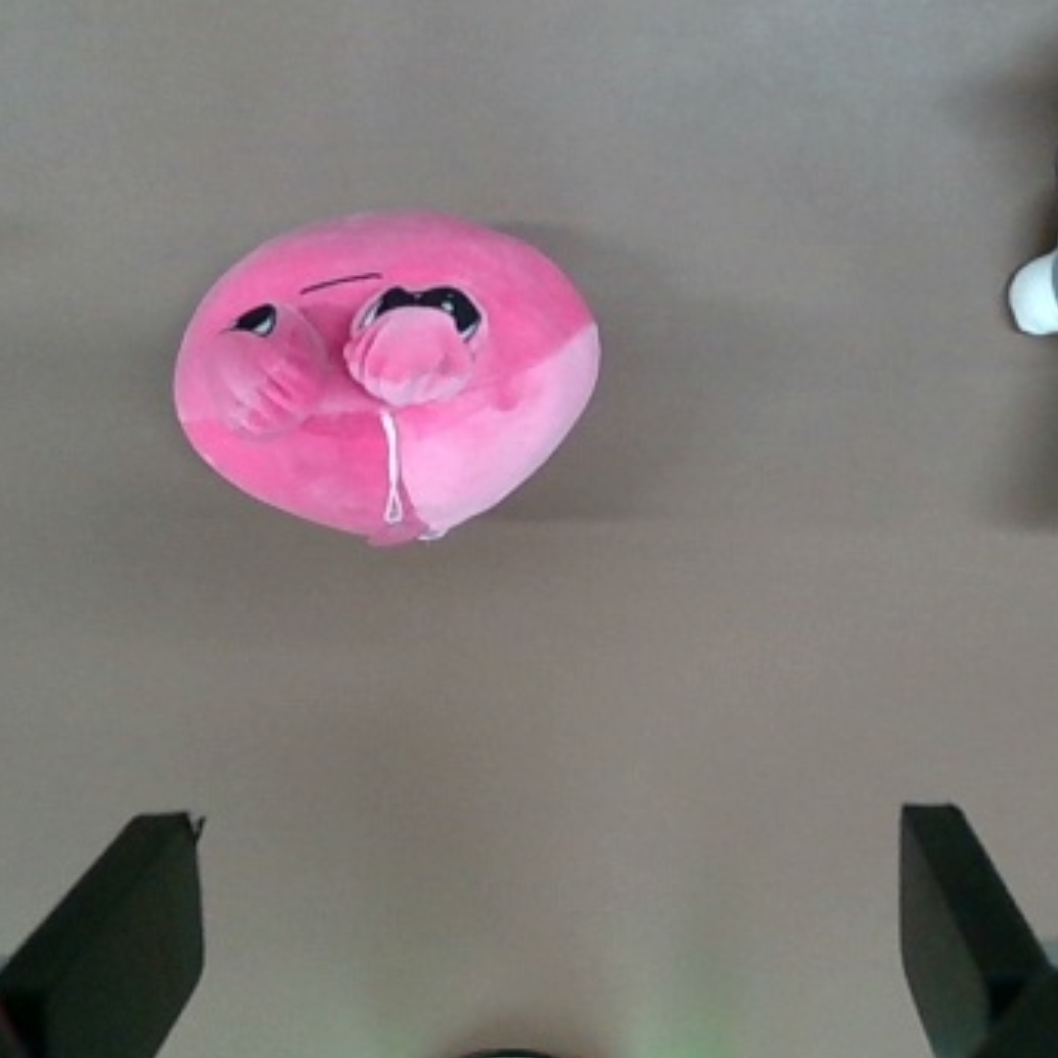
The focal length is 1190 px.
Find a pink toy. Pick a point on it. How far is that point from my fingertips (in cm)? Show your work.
Where the fingertips would meet: at (551, 829), depth ≈ 16.4 cm
Pink toy: at (381, 369), depth ≈ 42.9 cm
Forward = object depth - fingertip depth = 42.9 - 16.4 = 26.5 cm
Right of the fingertips ≈ -7.9 cm
Down from the fingertips ≈ -7.0 cm
Straight-line distance = sqrt(forward^2 + right^2 + down^2) = sqrt(26.5^2 + (-7.9)^2 + (-7.0)^2) = 28.5 cm
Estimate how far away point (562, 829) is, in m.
0.678
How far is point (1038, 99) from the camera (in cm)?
59.1
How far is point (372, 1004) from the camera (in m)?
0.703
